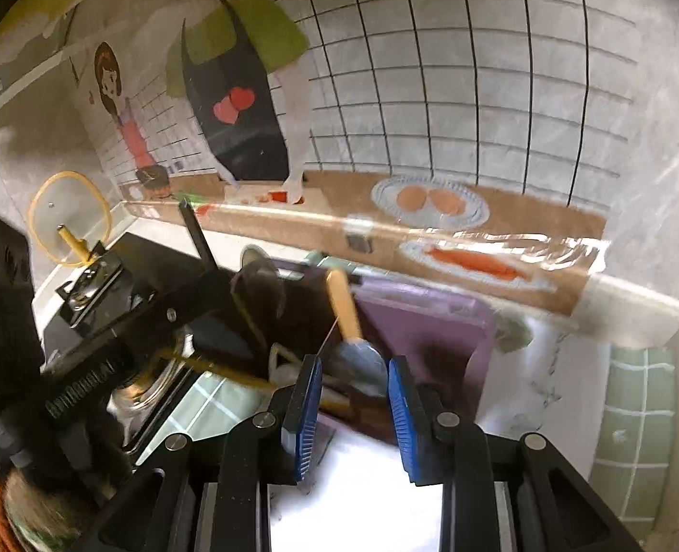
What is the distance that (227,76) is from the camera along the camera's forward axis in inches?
10.39

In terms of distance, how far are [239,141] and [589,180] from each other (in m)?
0.377

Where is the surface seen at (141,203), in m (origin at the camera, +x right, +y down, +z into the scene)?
(-0.577, -0.217, 0.704)

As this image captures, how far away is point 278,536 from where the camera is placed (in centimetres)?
16.4

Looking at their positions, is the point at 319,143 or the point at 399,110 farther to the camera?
the point at 319,143

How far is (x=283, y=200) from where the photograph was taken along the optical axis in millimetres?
376

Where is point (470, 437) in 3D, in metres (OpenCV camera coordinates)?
(0.033, 0.042, 0.063)

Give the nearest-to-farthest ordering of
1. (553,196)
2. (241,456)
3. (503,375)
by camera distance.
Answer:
(241,456), (553,196), (503,375)

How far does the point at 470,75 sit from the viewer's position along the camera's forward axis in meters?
0.159

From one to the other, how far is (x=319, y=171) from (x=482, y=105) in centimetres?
18.4

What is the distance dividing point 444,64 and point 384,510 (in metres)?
0.331

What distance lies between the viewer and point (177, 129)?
38.2cm

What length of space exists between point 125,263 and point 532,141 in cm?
77.0

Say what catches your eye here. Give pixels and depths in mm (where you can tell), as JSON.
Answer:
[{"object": "purple tray", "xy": [432, 318], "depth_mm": 165}, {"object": "glass pot lid", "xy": [66, 217]}, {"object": "black handle", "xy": [199, 235]}, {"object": "cartoon kitchen mural", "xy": [402, 106], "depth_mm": 207}, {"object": "spoon", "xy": [350, 327], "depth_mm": 184}]

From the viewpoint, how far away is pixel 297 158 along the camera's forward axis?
0.310 metres

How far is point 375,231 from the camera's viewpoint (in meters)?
0.317

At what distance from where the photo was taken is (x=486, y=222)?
0.240 m

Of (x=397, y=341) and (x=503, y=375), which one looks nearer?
(x=397, y=341)
